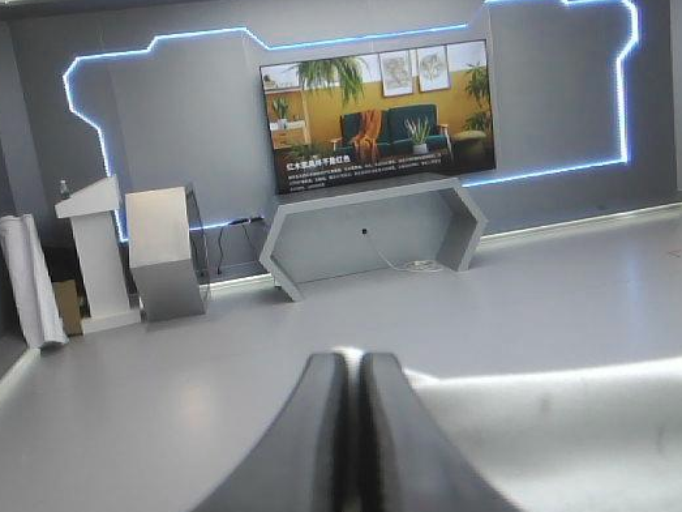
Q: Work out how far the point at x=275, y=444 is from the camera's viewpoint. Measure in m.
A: ~0.086 m.
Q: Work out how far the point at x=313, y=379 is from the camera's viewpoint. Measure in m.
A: ~0.105 m.
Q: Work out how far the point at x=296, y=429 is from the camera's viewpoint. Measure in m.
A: ~0.090 m.
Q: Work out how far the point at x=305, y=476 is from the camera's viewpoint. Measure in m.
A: ~0.079 m.
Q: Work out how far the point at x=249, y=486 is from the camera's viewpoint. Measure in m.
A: ~0.077 m.
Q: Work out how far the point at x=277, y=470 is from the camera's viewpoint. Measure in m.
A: ~0.080 m.
